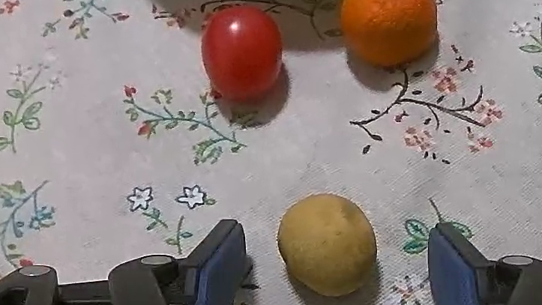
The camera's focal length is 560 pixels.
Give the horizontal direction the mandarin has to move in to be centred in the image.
Left.
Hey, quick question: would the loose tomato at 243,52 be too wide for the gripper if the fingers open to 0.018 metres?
Yes.
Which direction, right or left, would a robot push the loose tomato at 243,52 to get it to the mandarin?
Right.
